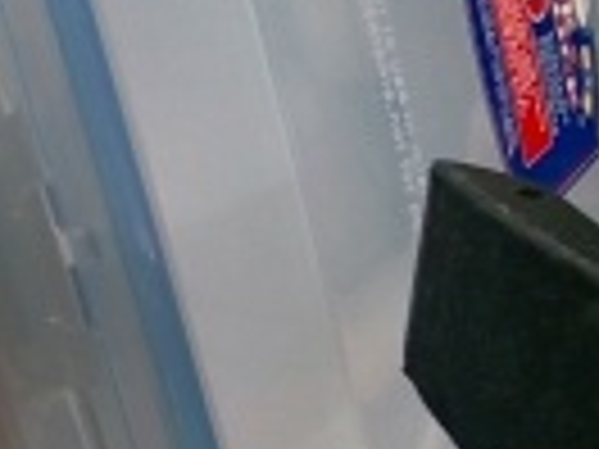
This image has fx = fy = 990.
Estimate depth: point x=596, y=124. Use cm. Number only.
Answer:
20.3
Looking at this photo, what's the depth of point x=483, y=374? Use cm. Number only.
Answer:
10.2
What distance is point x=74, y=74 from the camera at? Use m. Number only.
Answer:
0.080
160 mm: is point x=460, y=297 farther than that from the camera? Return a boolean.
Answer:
false
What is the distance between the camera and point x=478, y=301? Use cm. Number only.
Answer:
10.3
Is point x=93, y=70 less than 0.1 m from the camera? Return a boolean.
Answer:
true
